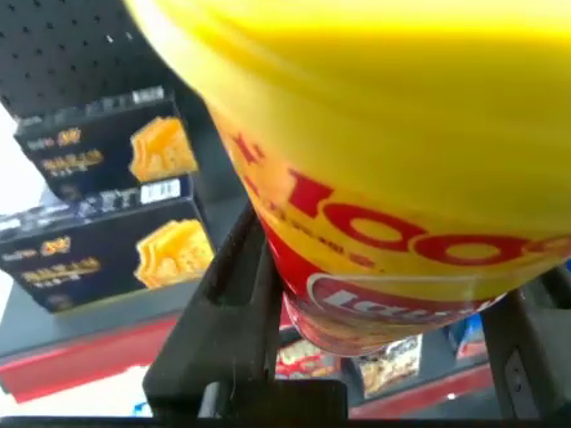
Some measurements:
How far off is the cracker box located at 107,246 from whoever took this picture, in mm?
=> 337 mm
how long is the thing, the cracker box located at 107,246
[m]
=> 0.154 m
